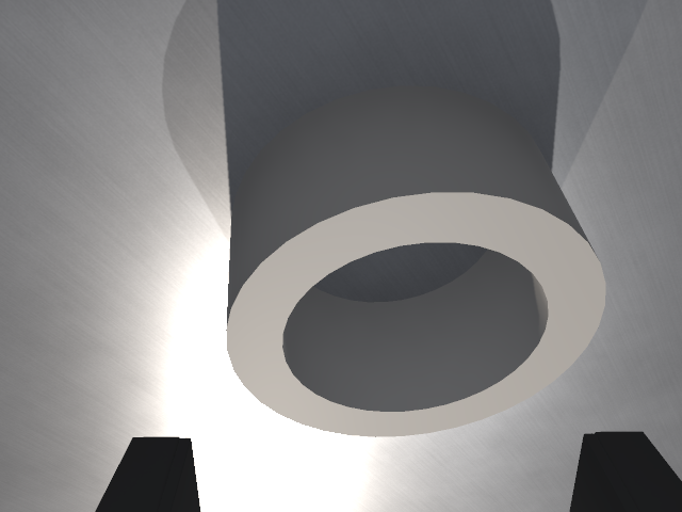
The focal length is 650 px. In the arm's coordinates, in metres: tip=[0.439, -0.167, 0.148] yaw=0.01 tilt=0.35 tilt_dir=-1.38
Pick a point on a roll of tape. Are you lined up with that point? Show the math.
Roll of tape: at (390, 197)
Spot straight below the gripper: (339, 169)
Error right in the image ≈ 0.007 m
Error up in the image ≈ 0.027 m (measured parallel to the ground, though from here the point appears below the landing spot)
Image right, in the arm's axes = (cos(yaw), sin(yaw)) = (cos(0.01), sin(0.01)) = (1.000, 0.010)
Image up, in the arm's axes = (-sin(yaw), cos(yaw)) = (-0.010, 1.000)
Move = error right · image right + error up · image up = 0.007 · (1.000, 0.010) + 0.027 · (-0.010, 1.000) = (0.007, 0.027) m
Target = tip + move = (0.439, -0.167) + (0.007, 0.027) = (0.446, -0.140) m
Length of the move = √(0.007² + 0.027²) = 0.028 m
Lined up (within 0.02 m)? 0.028 ≥ 0.02, so no
